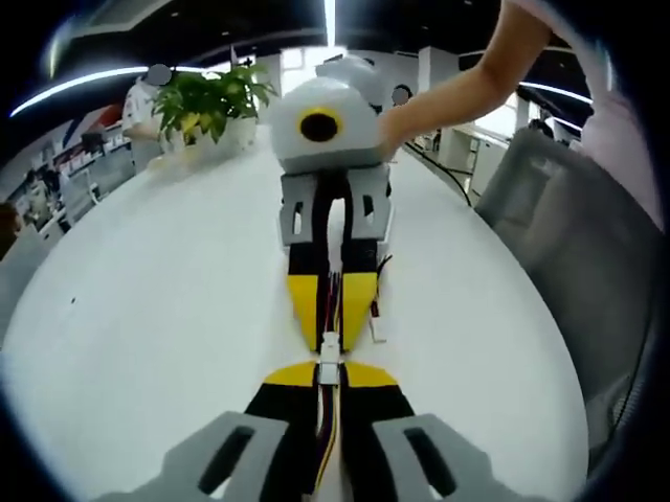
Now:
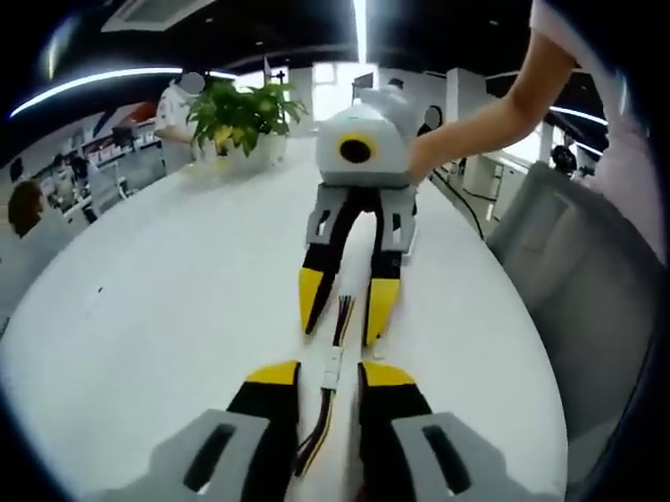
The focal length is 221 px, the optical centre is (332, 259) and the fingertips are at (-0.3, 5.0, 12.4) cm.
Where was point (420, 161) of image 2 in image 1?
[391, 134]
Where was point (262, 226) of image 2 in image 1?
[233, 210]
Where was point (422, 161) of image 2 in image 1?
[393, 134]
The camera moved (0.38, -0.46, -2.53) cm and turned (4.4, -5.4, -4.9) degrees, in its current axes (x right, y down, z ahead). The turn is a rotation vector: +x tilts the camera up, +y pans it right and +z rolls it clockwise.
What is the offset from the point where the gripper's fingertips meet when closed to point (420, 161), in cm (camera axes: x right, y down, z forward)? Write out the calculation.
In image 1: (391, 134)
Lens distortion: too large to triangulate
Estimated depth ≈ 21.9 cm
Right of the camera ≈ 9.9 cm
Down from the camera ≈ -11.1 cm
From the fingertips = (right, down, depth) - fingertips = (9.9, -11.1, 21.9) - (-0.3, 5.0, 12.4) = (10.2, -16.1, 9.5) cm
Would closing now pinch that exact spot? no
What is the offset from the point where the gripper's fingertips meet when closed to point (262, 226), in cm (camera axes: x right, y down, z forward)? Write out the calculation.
In image 1: (233, 210)
Lens distortion: small
Corrected for the turn = (233, 210) rotated by (-4.4, 5.4, 4.9) degrees = (262, 222)
Disparity in y = 222 - 226 = -4 px, too small to triangulate
Estimated depth ≈ 33.5 cm
Right of the camera ≈ -11.2 cm
Down from the camera ≈ -5.3 cm
From the fingertips = (right, down, depth) - fingertips = (-11.2, -5.3, 33.5) - (-0.3, 5.0, 12.4) = (-10.9, -10.3, 21.1) cm
Would closing now pinch that exact spot? no
